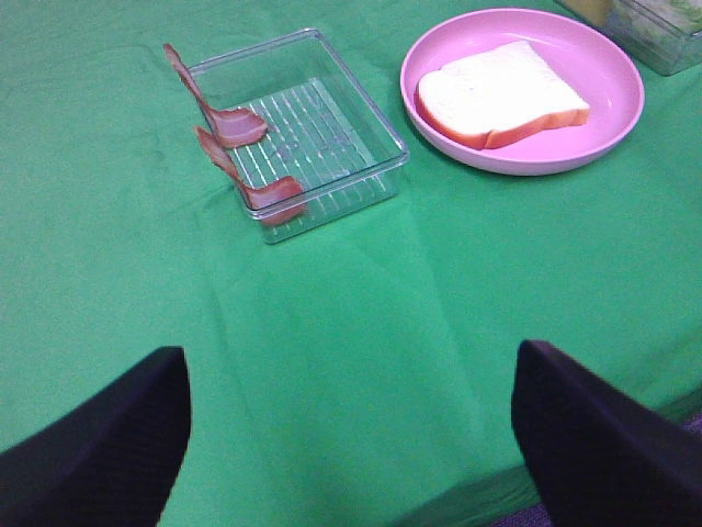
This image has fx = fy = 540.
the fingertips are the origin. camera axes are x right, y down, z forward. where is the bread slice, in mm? (122, -154, 355)
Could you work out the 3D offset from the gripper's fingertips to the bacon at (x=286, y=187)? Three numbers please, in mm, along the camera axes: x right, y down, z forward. (-52, -76, 334)
